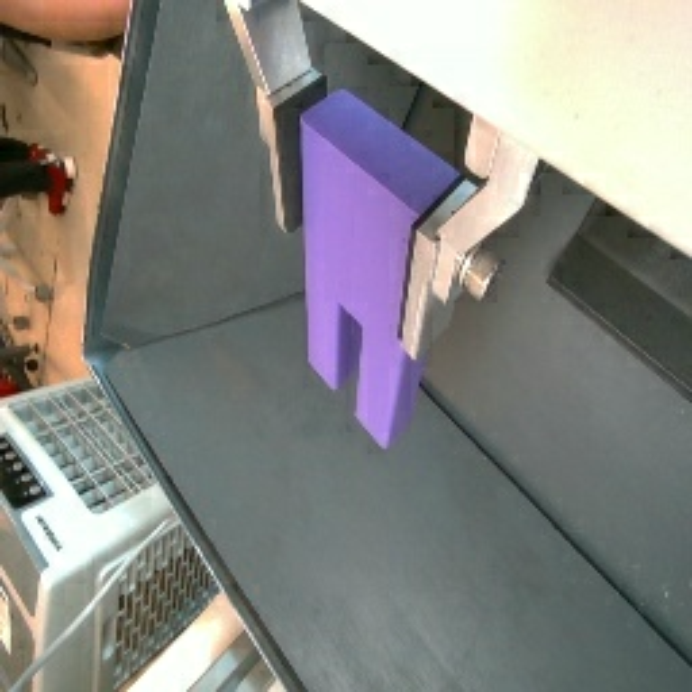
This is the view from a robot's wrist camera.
Would you say point <63, 393> sits under 200cm away from the camera?
Yes.
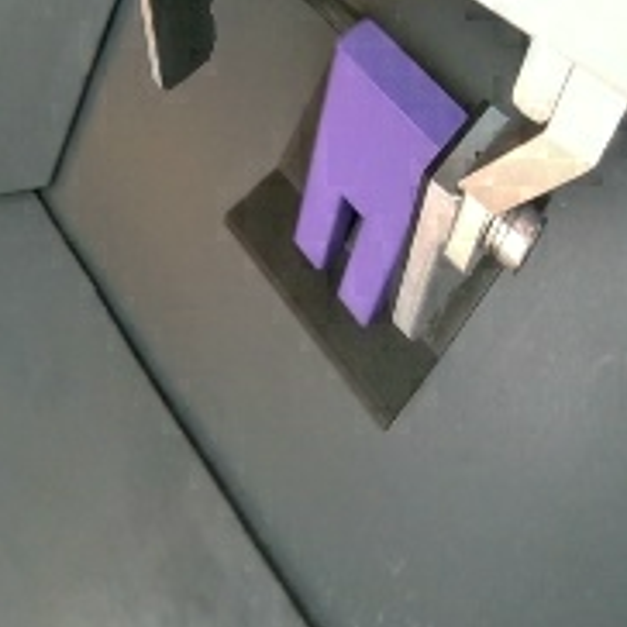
Would you say point <218, 532> sits under 21cm away from the camera?
No.
